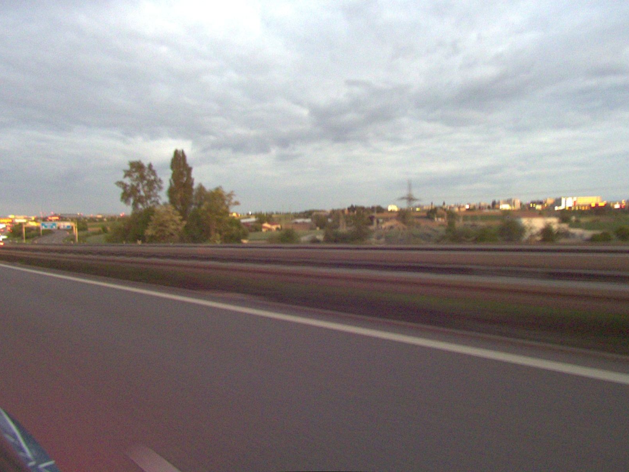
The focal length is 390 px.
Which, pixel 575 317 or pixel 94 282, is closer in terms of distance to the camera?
pixel 575 317

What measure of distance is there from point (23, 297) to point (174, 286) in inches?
153

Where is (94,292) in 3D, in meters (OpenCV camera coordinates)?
(-6.63, 1.63, 12.03)

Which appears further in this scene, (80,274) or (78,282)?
(80,274)

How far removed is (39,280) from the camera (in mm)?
16137

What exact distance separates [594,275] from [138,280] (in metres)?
13.5

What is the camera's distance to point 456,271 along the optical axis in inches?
372

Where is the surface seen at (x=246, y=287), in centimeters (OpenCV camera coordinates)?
(-195, 144, 1141)

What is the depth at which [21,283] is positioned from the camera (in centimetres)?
1476

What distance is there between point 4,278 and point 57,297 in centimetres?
886

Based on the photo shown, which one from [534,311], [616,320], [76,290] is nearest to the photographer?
[616,320]

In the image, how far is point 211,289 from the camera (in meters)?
11.4

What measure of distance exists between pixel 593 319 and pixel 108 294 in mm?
11454

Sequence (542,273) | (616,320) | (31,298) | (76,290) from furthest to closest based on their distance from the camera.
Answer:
(76,290)
(31,298)
(542,273)
(616,320)

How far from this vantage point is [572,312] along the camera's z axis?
6226 mm

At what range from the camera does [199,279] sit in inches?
505

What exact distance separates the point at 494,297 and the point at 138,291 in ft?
33.0

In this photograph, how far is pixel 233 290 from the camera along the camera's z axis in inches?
437

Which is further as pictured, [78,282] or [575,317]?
[78,282]

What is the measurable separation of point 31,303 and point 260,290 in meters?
5.63

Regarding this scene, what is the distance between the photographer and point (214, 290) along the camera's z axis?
11.0 metres

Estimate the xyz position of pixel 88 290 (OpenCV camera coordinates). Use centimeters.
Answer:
(-695, 162, 1227)

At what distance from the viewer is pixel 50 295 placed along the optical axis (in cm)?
1118
